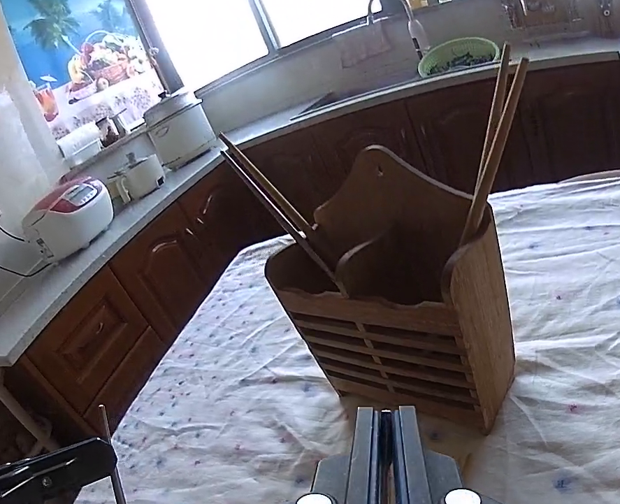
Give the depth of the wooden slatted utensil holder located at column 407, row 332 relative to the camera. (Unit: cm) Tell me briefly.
Looks like 25.2 centimetres.
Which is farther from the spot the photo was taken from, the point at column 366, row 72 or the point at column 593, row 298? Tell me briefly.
The point at column 366, row 72 lies farther out.
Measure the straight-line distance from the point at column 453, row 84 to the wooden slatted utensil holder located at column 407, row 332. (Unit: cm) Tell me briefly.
That's roughly 119.7 centimetres.
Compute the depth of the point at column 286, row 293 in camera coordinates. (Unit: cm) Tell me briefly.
That's 30.5 centimetres.
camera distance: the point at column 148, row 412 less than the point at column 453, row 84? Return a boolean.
true
